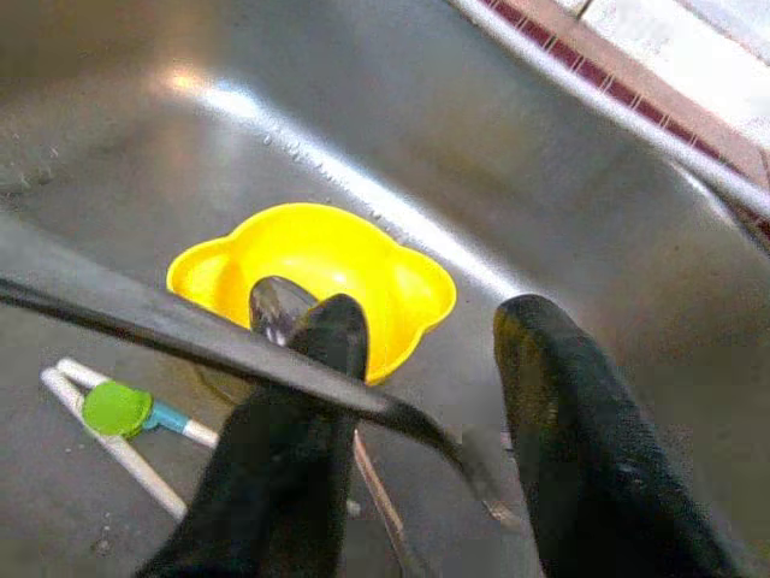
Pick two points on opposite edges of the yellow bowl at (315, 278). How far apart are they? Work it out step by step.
Actual size ≈ 11.1 cm
Edge pixels: (222, 236), (430, 330)
Apparent size = √((430 - 222)² + (330 - 236)²) = 228 px
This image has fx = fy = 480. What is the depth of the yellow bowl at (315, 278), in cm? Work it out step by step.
Distance = focal length · actual size / apparent size = 480 · 11.1 / 228 = 23.4 cm
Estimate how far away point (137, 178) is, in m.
0.281
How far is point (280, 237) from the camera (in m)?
0.248
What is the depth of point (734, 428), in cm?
20.8
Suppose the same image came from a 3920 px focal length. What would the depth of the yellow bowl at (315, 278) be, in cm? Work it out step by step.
Distance = focal length · actual size / apparent size = 3920 · 11.1 / 228 = 190.8 cm
